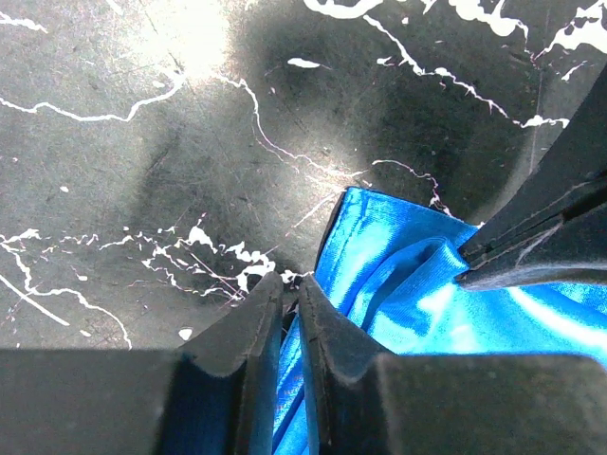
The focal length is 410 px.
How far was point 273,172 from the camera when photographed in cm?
14.0

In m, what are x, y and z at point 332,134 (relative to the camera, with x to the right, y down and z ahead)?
(0.010, -0.032, 0.142)

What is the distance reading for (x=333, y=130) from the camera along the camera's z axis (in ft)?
0.464

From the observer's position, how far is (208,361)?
0.071 meters

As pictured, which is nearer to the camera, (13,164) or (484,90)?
(13,164)

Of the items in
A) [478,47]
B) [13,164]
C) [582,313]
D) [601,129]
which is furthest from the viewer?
[582,313]

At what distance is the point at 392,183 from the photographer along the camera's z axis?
0.497 ft

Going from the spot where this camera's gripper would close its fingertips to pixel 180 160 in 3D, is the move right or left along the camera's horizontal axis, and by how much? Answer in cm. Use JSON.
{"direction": "left", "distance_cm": 3.4}

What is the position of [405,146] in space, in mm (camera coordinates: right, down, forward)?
(37, -29, 149)

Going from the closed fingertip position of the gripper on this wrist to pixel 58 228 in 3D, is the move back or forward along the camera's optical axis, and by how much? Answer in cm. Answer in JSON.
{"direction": "back", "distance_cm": 2.1}

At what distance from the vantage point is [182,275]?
14.2 cm

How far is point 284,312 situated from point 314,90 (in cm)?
8.0

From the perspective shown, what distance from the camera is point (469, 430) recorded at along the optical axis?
0.030m

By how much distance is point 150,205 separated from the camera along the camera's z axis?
0.437 ft

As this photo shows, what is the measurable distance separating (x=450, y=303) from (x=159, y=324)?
10.7cm

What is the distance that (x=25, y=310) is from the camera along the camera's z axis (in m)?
0.132

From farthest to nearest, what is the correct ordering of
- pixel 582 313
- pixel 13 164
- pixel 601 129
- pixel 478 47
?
pixel 582 313 > pixel 478 47 > pixel 13 164 > pixel 601 129

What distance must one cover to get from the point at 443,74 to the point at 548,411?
137mm

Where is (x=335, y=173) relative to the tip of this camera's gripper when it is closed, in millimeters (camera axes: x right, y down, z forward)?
(17, -38, -4)

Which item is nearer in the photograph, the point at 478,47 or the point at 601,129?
the point at 601,129

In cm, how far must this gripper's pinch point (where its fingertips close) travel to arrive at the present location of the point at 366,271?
3.0

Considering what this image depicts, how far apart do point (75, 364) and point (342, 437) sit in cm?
3.6

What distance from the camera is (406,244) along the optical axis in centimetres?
15.6

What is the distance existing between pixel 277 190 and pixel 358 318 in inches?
2.29

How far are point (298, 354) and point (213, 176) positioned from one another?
0.074m

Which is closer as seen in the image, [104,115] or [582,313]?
[104,115]

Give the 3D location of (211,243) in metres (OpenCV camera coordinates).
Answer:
(-0.032, 0.005, 0.141)
